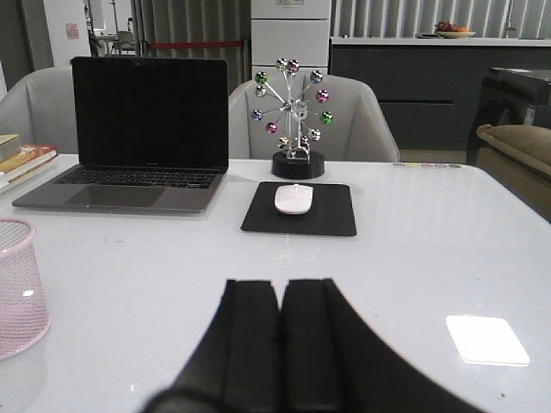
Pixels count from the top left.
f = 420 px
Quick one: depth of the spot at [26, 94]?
118.4 centimeters

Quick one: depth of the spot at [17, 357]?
36.9 centimeters

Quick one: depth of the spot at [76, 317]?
42.1 centimeters

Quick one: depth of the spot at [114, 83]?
81.5 centimeters

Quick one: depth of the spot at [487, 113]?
198.3 centimeters

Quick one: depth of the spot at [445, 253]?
54.0 centimeters

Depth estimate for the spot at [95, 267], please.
50.7 centimeters

